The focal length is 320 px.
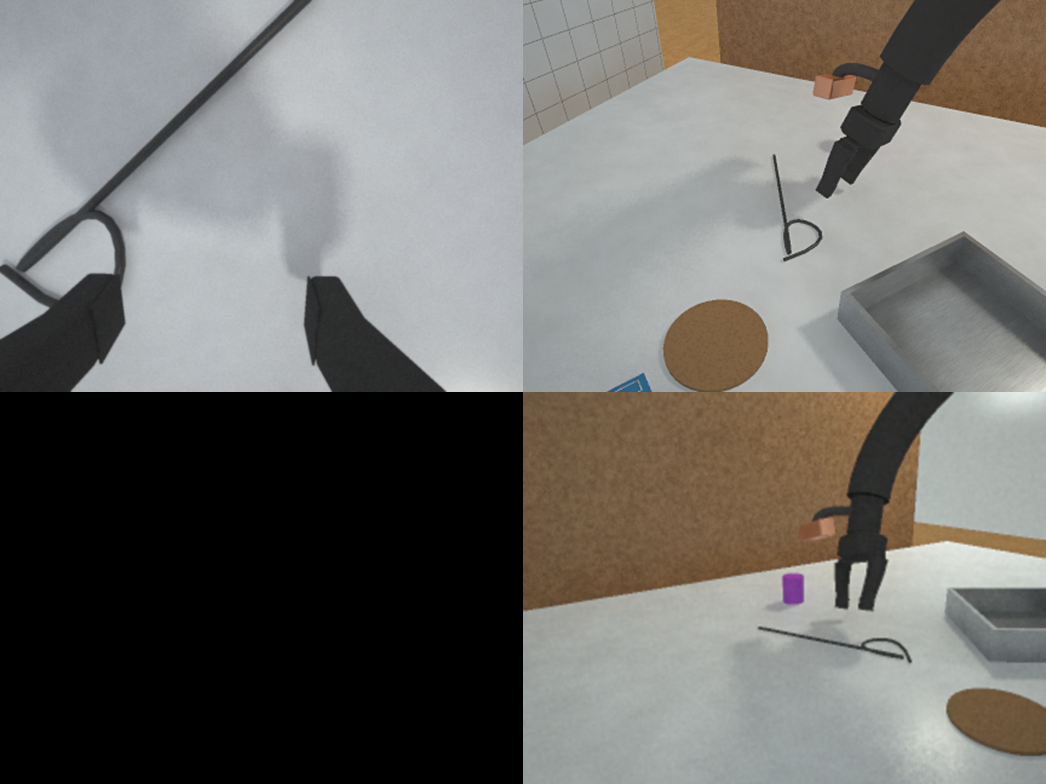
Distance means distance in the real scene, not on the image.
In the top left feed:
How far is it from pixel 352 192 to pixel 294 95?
42 millimetres

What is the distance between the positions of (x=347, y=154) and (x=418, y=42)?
1.76 inches

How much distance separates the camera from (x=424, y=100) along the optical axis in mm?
110

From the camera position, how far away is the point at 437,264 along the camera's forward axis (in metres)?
0.109

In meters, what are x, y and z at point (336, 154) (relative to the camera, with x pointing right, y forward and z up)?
(0.027, 0.117, 0.015)

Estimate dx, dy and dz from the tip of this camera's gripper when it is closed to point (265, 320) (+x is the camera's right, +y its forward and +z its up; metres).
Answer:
(0.016, 0.023, -0.015)

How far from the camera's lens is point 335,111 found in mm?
117

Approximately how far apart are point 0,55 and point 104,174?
86mm

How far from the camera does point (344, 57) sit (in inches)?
4.59

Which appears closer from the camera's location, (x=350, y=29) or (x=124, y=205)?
(x=350, y=29)

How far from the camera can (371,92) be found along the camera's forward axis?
0.374 feet

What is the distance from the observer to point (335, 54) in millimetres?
117

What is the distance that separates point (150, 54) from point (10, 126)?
83mm

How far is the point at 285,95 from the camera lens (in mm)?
122

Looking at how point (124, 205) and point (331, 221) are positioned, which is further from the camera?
point (124, 205)

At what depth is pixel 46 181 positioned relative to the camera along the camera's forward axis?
0.152 metres

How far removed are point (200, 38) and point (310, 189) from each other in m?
0.077

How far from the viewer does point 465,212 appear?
0.107 metres

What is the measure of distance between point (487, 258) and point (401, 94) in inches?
2.41

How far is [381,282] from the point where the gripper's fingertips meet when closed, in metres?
0.059

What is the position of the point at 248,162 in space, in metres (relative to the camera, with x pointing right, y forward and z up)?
(-0.005, 0.126, 0.013)

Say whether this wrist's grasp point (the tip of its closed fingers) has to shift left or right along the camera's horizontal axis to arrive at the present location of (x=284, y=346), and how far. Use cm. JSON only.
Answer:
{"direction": "right", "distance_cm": 2.4}

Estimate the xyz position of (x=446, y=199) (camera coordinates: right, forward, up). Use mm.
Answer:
(62, 108, -1)
